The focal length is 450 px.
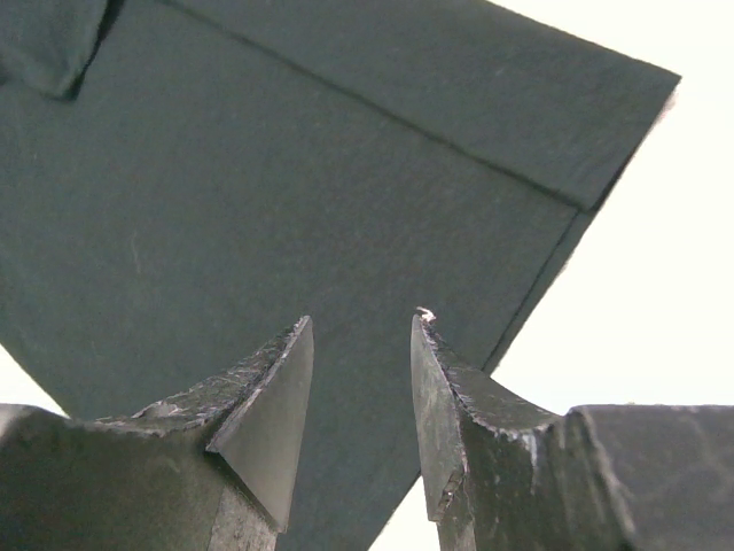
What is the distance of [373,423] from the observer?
29.8 centimetres

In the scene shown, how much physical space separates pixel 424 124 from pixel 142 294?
0.819 ft

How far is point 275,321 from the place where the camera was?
32.2 centimetres

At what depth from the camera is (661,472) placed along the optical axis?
0.03 metres

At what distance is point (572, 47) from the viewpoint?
0.29 meters

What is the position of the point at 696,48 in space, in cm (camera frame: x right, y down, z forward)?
(19.7, -13.8, 27.5)

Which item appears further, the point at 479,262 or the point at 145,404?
the point at 145,404

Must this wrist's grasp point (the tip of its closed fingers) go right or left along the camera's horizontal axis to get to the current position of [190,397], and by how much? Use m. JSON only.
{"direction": "left", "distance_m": 0.029}

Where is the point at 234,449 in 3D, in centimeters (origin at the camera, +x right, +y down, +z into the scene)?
(-2.3, 2.8, 7.2)

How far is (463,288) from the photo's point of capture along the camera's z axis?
0.959 feet

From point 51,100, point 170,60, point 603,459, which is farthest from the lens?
point 51,100

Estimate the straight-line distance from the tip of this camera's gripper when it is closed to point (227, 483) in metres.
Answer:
0.08

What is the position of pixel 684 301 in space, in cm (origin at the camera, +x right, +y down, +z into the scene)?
(18.1, 1.7, 26.3)

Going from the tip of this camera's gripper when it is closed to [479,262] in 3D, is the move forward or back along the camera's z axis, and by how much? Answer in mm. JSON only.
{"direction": "forward", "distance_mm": 142}

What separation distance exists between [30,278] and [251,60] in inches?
10.33

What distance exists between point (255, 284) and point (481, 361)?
16.7cm

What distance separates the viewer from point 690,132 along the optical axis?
0.27 metres

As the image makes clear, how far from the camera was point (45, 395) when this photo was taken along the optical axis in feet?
1.20

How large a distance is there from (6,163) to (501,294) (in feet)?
1.44

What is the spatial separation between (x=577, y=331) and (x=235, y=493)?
0.25m

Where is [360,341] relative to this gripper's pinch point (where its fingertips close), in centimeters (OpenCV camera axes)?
(-0.5, 2.8, 15.6)

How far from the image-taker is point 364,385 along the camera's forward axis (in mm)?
302

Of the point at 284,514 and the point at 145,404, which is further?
the point at 145,404

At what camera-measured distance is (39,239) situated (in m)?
0.38

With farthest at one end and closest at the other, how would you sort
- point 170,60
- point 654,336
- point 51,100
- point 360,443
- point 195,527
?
point 51,100, point 170,60, point 360,443, point 654,336, point 195,527

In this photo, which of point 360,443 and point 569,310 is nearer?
point 569,310

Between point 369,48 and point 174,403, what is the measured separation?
30.7 cm
